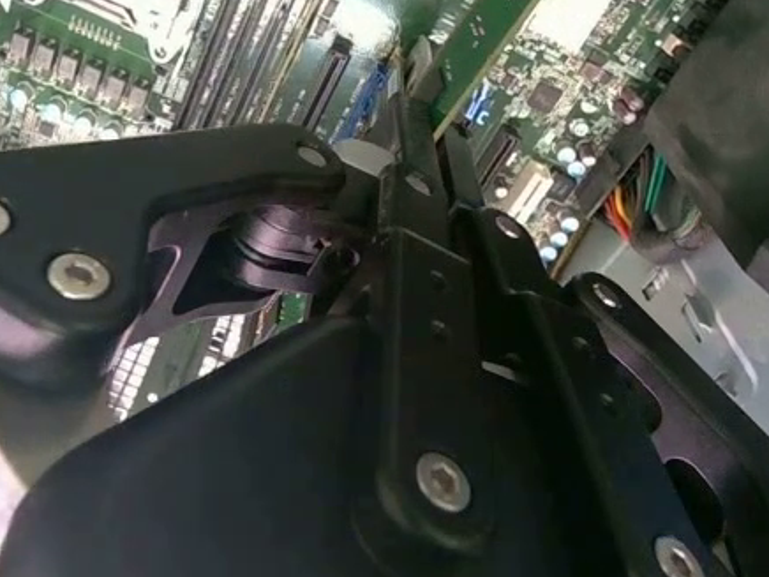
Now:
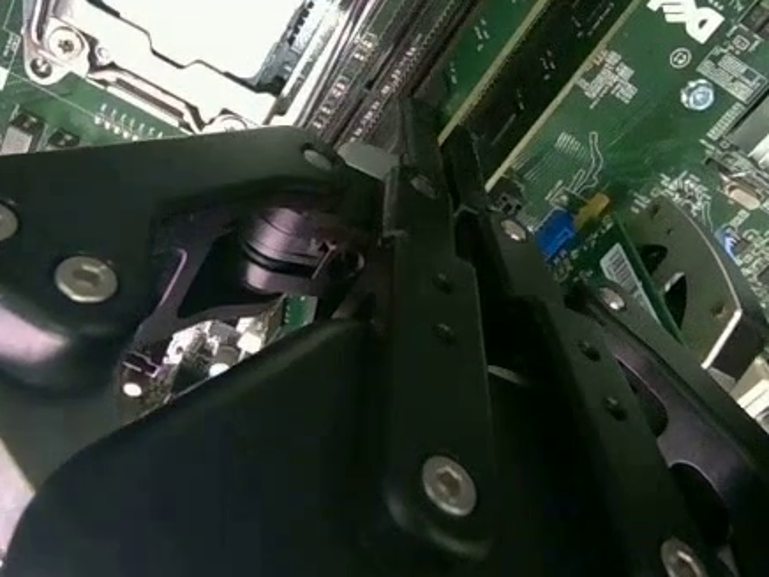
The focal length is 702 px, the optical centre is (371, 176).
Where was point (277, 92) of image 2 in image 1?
out of view
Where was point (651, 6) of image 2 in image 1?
out of view
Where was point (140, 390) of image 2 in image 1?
hidden
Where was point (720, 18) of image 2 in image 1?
out of view
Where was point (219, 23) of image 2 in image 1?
out of view
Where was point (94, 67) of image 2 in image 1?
out of view
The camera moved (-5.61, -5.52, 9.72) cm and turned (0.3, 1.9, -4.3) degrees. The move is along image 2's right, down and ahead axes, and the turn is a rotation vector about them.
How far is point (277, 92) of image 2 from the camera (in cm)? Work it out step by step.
Match in image 1: out of view, so can't triangulate
Depth by eye ≈ 17.9 cm
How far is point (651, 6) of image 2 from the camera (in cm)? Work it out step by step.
Match in image 1: out of view, so can't triangulate
Depth by eye ≈ 16.9 cm
